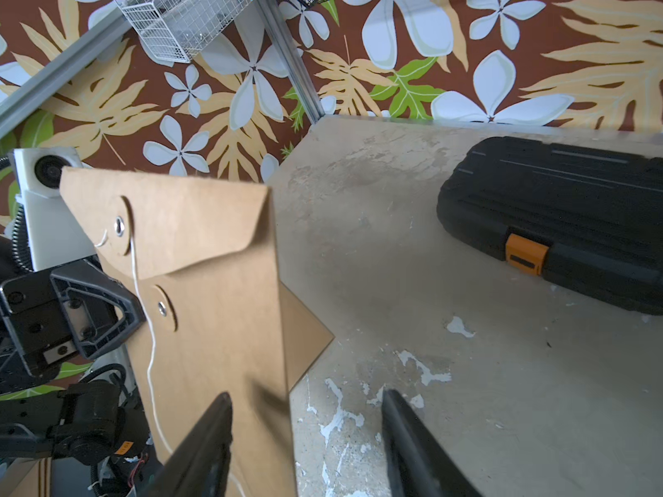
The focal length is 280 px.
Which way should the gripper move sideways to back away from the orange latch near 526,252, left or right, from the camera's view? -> left
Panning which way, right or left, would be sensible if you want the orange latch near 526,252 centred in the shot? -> right
